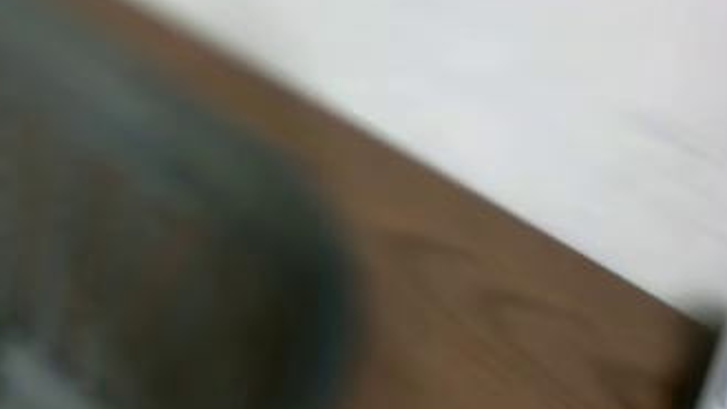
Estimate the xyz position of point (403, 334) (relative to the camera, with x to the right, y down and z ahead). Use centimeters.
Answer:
(2.8, 9.9, 55.4)

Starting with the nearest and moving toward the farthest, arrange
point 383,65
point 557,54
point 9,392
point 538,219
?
point 9,392 < point 557,54 < point 383,65 < point 538,219

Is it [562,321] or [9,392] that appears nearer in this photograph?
[9,392]

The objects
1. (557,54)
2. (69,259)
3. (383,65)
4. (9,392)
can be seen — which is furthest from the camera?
(383,65)

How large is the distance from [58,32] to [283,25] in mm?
379

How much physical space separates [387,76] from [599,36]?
0.540 ft

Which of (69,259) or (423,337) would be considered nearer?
(69,259)

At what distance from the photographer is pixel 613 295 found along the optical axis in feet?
2.147

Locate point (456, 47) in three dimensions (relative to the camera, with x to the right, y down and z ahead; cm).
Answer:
(6.8, -11.9, 56.7)

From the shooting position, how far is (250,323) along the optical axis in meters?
0.272

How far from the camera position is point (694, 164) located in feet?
1.852

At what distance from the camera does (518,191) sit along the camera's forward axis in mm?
643

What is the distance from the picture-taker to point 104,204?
279mm

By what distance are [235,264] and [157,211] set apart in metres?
0.037

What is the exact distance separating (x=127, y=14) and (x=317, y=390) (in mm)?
524

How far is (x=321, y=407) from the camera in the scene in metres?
0.207

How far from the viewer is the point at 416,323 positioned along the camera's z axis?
56.5cm

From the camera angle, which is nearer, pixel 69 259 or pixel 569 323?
pixel 69 259

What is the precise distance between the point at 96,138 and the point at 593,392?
464 millimetres

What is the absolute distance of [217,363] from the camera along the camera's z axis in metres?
0.303

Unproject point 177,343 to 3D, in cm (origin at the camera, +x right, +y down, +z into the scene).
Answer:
(-8.5, 6.3, 31.7)

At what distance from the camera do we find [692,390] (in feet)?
2.054

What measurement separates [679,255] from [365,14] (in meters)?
0.322
